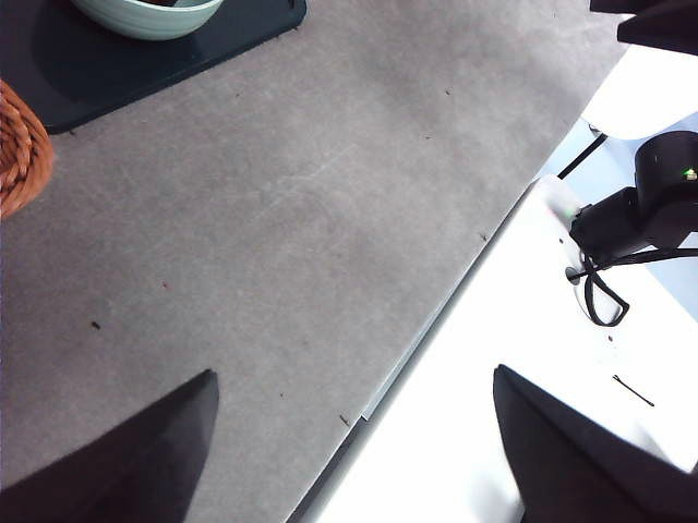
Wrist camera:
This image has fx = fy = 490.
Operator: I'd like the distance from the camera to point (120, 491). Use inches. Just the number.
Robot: 3
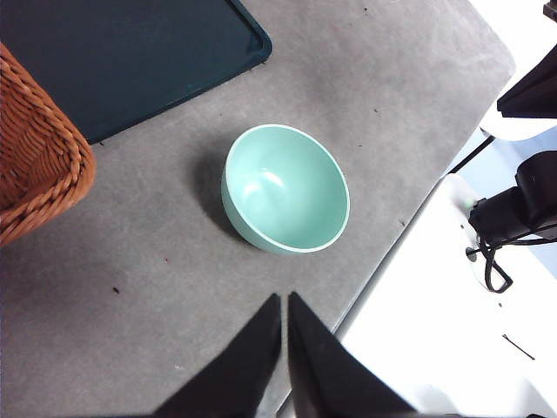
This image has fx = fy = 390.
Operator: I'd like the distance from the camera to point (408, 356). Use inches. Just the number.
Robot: 16
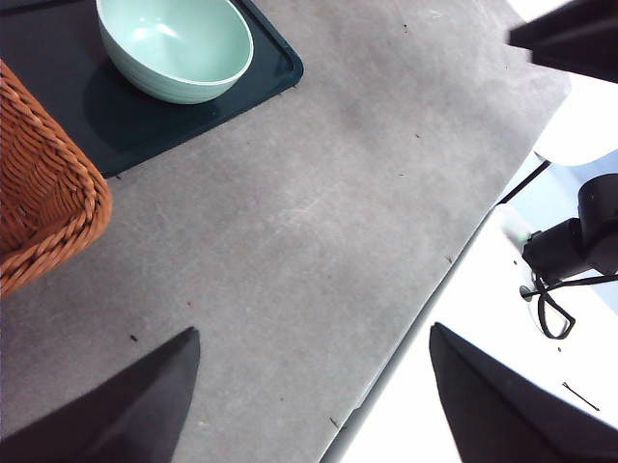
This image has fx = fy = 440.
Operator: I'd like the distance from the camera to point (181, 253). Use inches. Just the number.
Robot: 13
